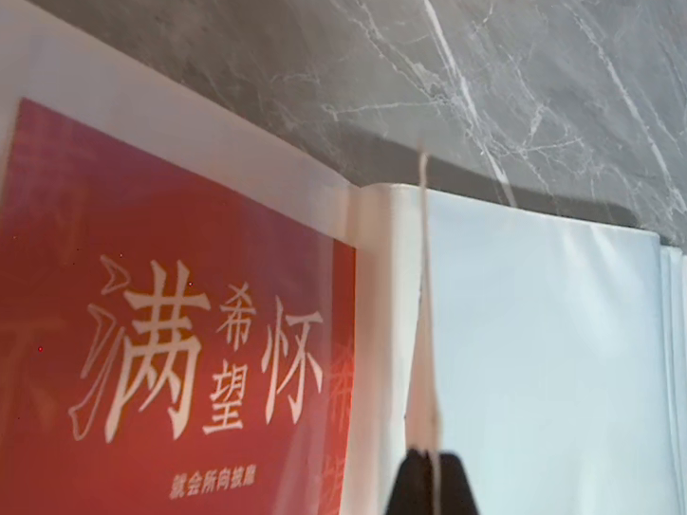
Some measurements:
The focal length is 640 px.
Quick sanity check: the spot at (205,35) more than 10 centimetres out from the camera? Return a boolean.
Answer: True
What is the distance between the camera and the spot at (626,287)? Report lengths in centimeters.
Answer: 32 centimetres.
which one closer to camera, the spot at (379,45) or the spot at (107,5)?
Answer: The spot at (107,5).
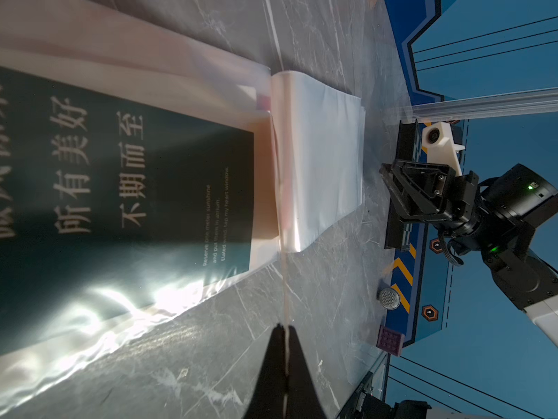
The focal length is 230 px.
Quick sanity check: the spot at (153,192) more than 22 centimetres out from the camera? Return a boolean.
Answer: False
What is the distance between the camera and the spot at (521,229)? Report lengths in centimeters.
Answer: 31 centimetres.
which one closer to camera, the spot at (334,321) or the spot at (419,49)?
Answer: The spot at (334,321).
